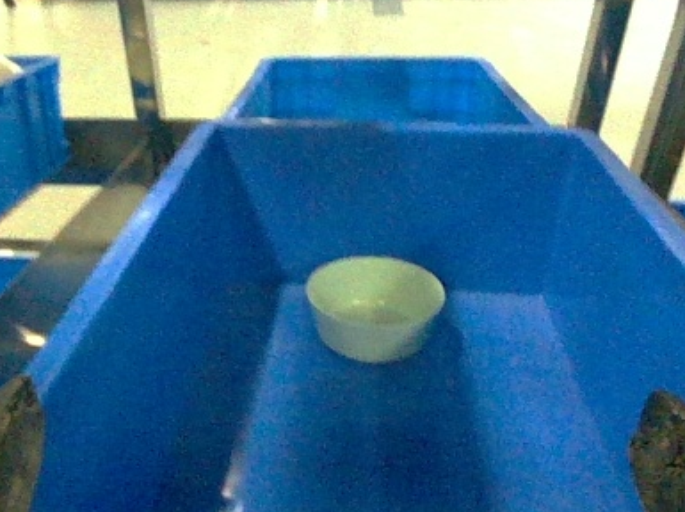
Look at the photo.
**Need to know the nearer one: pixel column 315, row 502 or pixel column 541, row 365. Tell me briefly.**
Pixel column 315, row 502, by the look of it.

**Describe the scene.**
A pale bowl sits inside a deep blue plastic bin. More blue bins are visible behind it and to the left, along with metal posts and a bright floor. Parts of a dark gripper show at the lower left and right edges.

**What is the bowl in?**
A blue bin

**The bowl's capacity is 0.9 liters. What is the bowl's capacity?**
The bowl's capacity is 0.9 liters.

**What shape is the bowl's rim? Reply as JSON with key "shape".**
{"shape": "round"}

